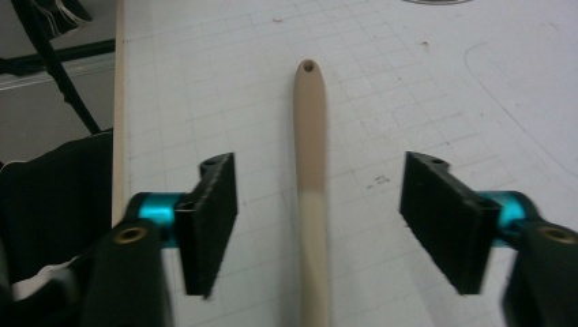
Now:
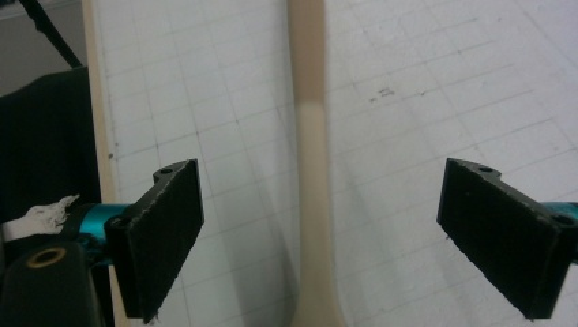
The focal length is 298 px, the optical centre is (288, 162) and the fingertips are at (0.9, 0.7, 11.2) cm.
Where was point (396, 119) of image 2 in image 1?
[391, 205]
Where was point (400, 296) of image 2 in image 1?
out of view
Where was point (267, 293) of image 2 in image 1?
out of view
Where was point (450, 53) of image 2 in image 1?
[439, 144]
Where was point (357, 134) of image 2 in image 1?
[356, 219]
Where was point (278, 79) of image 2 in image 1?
[283, 165]
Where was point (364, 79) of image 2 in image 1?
[362, 167]
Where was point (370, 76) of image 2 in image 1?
[367, 164]
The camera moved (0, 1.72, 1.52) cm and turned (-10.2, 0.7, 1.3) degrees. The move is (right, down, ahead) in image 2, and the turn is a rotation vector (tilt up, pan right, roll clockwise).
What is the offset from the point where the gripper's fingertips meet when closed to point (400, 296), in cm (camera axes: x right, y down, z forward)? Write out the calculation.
Same point in image 1: out of view, so can't triangulate
Estimated depth ≈ 13.4 cm
Right of the camera = (x − centre x) × depth ÷ focal length = (400 − 288) × 13.4 ÷ 298 = 5.0 cm
Down from the camera = (y − centre y) × depth ÷ focal length = (296 − 162) × 13.4 ÷ 298 = 6.0 cm
From the fingertips = (right, down, depth) − fingertips = (5.0, 6.0, 13.4) − (0.9, 0.7, 11.2) = (4.1, 5.3, 2.2) cm
Would closing now pinch that exact spot? no
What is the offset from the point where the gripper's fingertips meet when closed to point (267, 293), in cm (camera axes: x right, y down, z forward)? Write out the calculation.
Same point in image 1: out of view, so can't triangulate
Estimated depth ≈ 13.7 cm
Right of the camera = (x − centre x) × depth ÷ focal length = (267 − 288) × 13.7 ÷ 298 = -1.0 cm
Down from the camera = (y − centre y) × depth ÷ focal length = (293 − 162) × 13.7 ÷ 298 = 6.0 cm
From the fingertips = (right, down, depth) − fingertips = (-1.0, 6.0, 13.7) − (0.9, 0.7, 11.2) = (-1.9, 5.3, 2.5) cm
Would closing now pinch that exact spot? no
